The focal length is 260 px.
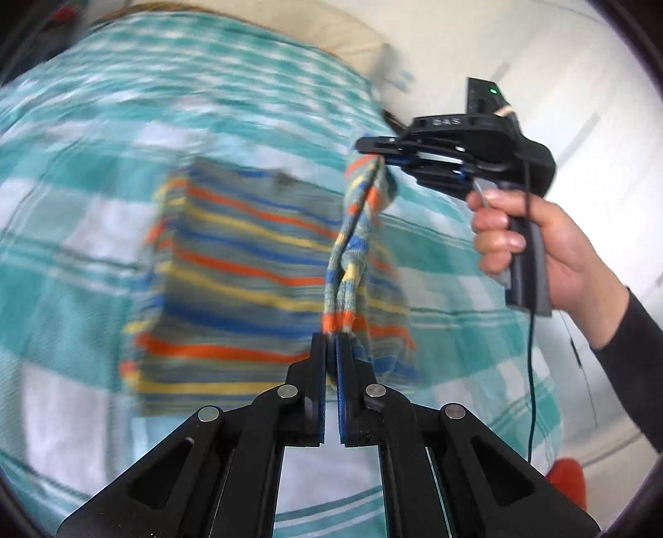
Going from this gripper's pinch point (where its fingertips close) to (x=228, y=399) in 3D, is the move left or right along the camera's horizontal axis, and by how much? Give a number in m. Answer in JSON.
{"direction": "left", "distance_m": 0.063}

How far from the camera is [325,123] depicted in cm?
61.2

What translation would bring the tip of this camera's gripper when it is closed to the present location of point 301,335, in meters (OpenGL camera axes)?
(-0.020, -0.013, -0.068)

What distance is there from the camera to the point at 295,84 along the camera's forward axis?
79.1 centimetres

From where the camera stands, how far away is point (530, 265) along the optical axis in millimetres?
138

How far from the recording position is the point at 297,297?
0.723 feet

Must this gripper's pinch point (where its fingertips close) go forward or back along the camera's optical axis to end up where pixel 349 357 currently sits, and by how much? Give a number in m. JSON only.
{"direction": "back", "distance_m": 0.034}

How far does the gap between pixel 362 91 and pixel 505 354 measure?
53.07 inches

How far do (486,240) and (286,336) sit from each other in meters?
0.166

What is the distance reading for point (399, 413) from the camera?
2.50 inches

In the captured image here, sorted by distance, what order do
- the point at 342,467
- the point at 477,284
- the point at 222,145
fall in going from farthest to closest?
the point at 477,284 → the point at 222,145 → the point at 342,467

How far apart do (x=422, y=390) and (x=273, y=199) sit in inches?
10.23

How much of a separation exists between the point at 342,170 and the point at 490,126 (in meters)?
0.314

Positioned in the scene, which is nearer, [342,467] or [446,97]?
[342,467]

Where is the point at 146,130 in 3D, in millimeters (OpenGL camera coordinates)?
(-252, 202, -249)

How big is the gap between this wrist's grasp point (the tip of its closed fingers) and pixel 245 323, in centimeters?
7.9

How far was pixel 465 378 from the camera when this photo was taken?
0.264 m

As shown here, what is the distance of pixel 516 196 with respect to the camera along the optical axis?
0.459 ft

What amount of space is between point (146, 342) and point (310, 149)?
405 millimetres

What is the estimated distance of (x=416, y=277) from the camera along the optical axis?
33.3 cm

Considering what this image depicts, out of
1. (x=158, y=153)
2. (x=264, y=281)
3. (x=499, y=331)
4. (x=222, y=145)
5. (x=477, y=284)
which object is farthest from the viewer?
(x=477, y=284)

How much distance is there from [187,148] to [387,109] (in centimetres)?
181.6

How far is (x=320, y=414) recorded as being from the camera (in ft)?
0.235

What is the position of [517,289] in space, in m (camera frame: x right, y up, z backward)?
(0.129, -0.010, -0.139)

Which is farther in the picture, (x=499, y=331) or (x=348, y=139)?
(x=348, y=139)

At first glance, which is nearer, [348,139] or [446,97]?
[348,139]

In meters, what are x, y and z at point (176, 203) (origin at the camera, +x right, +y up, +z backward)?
(-0.146, 0.069, -0.211)
